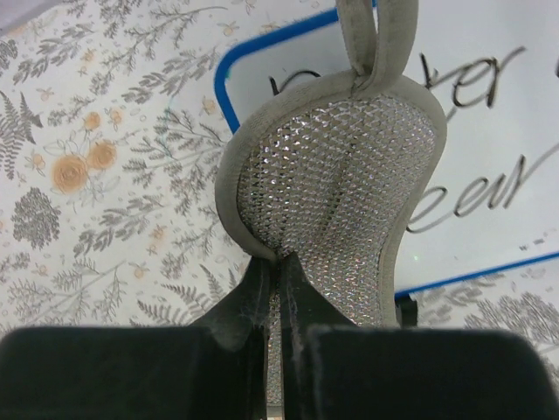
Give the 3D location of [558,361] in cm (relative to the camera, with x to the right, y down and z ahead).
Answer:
(21.4, 11.6, 28.6)

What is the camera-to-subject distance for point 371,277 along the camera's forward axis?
6.11 inches

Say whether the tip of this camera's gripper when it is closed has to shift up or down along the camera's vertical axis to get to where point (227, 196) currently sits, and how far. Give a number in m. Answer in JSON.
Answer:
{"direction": "up", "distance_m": 0.024}

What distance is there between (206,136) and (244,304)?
0.285 m

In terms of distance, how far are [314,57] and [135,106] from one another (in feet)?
0.821

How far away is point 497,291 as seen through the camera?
298 millimetres

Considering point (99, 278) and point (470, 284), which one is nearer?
point (470, 284)

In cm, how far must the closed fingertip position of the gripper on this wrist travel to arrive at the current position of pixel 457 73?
13.2

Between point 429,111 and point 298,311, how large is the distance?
0.076 m

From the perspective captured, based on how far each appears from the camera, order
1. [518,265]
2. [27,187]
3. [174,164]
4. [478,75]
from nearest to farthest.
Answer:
1. [478,75]
2. [518,265]
3. [174,164]
4. [27,187]

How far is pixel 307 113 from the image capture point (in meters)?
0.107

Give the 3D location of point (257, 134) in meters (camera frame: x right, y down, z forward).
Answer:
(-0.006, -0.022, 0.108)

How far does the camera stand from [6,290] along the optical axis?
381 millimetres

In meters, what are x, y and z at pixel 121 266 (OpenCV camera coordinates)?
(-0.151, 0.054, 0.360)

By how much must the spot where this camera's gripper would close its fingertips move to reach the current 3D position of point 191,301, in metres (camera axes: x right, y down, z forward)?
(-0.079, 0.064, 0.195)

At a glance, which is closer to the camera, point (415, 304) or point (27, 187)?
point (415, 304)

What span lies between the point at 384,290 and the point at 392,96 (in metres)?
0.086

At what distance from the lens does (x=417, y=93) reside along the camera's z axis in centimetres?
11.5

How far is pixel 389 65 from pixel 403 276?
0.202 m

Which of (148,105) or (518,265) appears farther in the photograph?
(148,105)

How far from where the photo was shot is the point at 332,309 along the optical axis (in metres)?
0.091

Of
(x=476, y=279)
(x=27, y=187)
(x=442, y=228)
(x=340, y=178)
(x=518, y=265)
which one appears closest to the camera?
(x=340, y=178)

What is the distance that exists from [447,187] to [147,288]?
10.74 inches

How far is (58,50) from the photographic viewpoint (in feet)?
1.298

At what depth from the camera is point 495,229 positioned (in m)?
0.253

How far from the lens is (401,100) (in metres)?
0.112

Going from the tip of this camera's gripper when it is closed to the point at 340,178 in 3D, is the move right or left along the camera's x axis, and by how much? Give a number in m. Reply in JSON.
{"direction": "right", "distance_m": 0.021}
